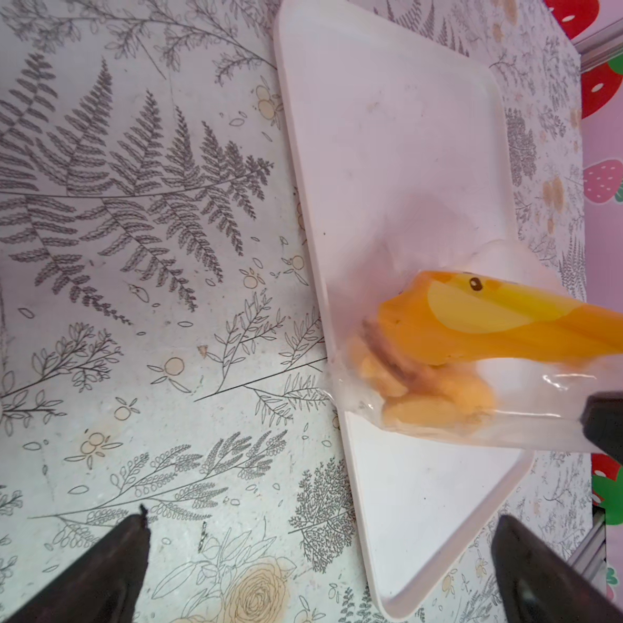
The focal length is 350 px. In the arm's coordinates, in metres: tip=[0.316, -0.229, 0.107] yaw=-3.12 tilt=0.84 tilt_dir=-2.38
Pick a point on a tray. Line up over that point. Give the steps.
Tray: at (405, 137)
Going straight down, the gripper lands at: (196, 451)
Gap right in the picture ≈ 0.151 m
Gap up in the picture ≈ 0.196 m
Picture right, in the arm's axes = (cos(yaw), sin(yaw)) = (cos(-3.12), sin(-3.12)) = (-1.000, -0.022)
Picture up, in the arm's axes = (-sin(yaw), cos(yaw)) = (0.022, -1.000)
Move = gap right × picture right + gap up × picture up = 0.151 × (-1.000, -0.022) + 0.196 × (0.022, -1.000) = (-0.147, -0.199) m
Target = tip + move = (0.316, -0.229) + (-0.147, -0.199) = (0.169, -0.428) m
Distance to move = √((-0.147)² + (-0.199)²) = 0.247 m
Already lined up (within 0.02 m)? 0.247 ≥ 0.02, so no
